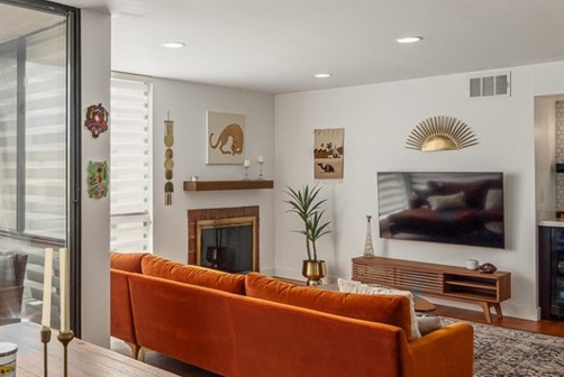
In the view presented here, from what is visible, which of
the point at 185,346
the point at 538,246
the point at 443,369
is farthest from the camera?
the point at 538,246

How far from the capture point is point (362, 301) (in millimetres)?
3099

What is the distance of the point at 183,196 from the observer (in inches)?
260

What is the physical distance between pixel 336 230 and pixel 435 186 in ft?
4.64

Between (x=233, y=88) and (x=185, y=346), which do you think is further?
(x=233, y=88)

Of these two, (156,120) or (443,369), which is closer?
(443,369)

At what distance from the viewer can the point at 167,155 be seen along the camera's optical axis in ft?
21.0

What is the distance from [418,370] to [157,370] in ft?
5.06

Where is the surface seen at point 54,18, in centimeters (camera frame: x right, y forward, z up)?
(-141, 367, 105)

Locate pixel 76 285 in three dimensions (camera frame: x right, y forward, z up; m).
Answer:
(-1.29, 3.61, -0.61)

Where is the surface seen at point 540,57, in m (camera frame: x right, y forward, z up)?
(2.23, 5.77, 1.13)

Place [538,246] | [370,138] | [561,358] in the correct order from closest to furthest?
[561,358], [538,246], [370,138]

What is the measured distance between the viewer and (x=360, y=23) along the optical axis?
4.31 meters

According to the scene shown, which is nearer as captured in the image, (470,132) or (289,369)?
(289,369)

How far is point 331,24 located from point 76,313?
2.59 metres

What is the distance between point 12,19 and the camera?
3.45 metres

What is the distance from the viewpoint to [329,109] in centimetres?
754

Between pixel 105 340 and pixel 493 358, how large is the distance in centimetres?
295

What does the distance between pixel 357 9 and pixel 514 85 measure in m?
2.86

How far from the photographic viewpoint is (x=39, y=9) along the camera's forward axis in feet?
11.7

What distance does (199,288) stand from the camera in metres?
3.74

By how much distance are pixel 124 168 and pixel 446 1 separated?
3.49 metres

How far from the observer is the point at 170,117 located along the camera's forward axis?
21.3 ft
